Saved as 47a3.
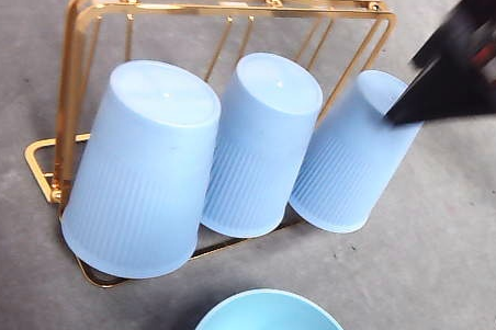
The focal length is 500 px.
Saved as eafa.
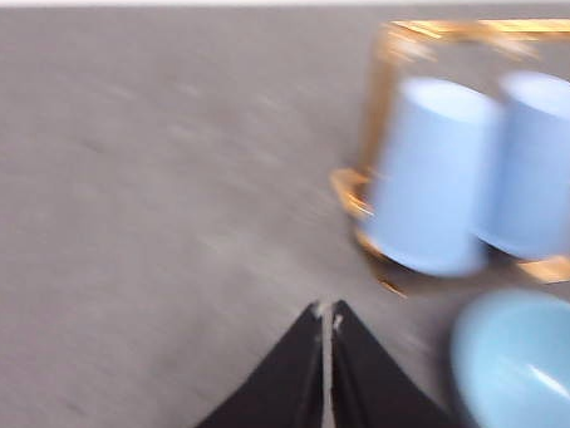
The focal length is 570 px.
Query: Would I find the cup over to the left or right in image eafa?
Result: right
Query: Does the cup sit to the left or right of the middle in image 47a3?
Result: left
